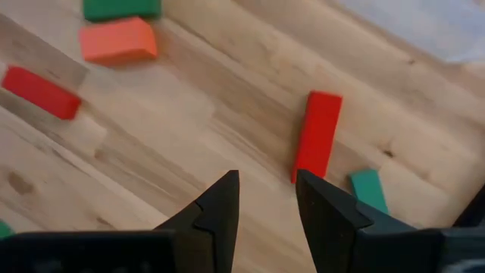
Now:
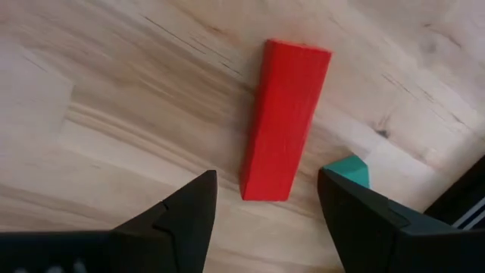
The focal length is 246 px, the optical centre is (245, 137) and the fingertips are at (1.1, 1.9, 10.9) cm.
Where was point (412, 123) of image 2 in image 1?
[410, 148]
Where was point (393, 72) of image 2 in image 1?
[388, 113]
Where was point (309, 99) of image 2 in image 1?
[331, 124]
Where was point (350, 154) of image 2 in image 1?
[366, 167]
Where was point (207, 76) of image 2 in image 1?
[279, 110]
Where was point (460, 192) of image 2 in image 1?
[470, 212]
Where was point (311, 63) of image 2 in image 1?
[332, 100]
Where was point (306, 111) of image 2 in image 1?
[330, 132]
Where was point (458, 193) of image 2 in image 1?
[469, 213]
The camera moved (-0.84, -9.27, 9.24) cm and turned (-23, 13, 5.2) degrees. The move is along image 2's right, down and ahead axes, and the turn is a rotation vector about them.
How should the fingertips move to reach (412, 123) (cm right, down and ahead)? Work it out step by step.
In image 1: (410, 148)
Lens distortion: small
With the camera's turn undone = (410, 148) rotated by (23, -13, -5.2) degrees = (343, 37)
Shift in y = 37 − 123 = -86 px
Pixels from centre = 37 − 137 = -100 px
Depth = (focal length × move down − pixels from centre × move ahead) ÷ shift = (246 × (-9.27) − (-100) × 9.24) ÷ (-86) = (-2280.42 − (-924)) ÷ (-86) = -1356.42 ÷ (-86) = 15.8 cm
Right of the camera = (x − centre x) × depth ÷ focal length = (412 − 245) × 15.8 ÷ 246 = 10.7 cm
Down from the camera = (y − centre y) × depth ÷ focal length = (123 − 137) × 15.8 ÷ 246 = -0.9 cm
From the fingertips = (right, down, depth) − fingertips = (10.7, -0.9, 15.8) − (1.1, 1.9, 10.9) = (9.6, -2.8, 4.9) cm
Between the fingers? no
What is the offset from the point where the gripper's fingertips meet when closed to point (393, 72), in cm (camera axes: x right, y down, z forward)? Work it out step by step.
In image 1: (388, 113)
Lens distortion: small
With the camera's turn undone = (388, 113) rotated by (23, -13, -5.2) degrees = (327, 0)
Shift in y = 0 − 72 = -72 px
Pixels from centre = 0 − 137 = -137 px
Depth = (focal length × move down − pixels from centre × move ahead) ÷ shift = (246 × (-9.27) − (-137) × 9.24) ÷ (-72) = (-2280.42 − (-1265.88)) ÷ (-72) = -1014.54 ÷ (-72) = 14.1 cm
Right of the camera = (x − centre x) × depth ÷ focal length = (393 − 245) × 14.1 ÷ 246 = 8.5 cm
Down from the camera = (y − centre y) × depth ÷ focal length = (72 − 137) × 14.1 ÷ 246 = -3.7 cm
From the fingertips = (right, down, depth) − fingertips = (8.5, -3.7, 14.1) − (1.1, 1.9, 10.9) = (7.4, -5.6, 3.2) cm
Between the fingers? no
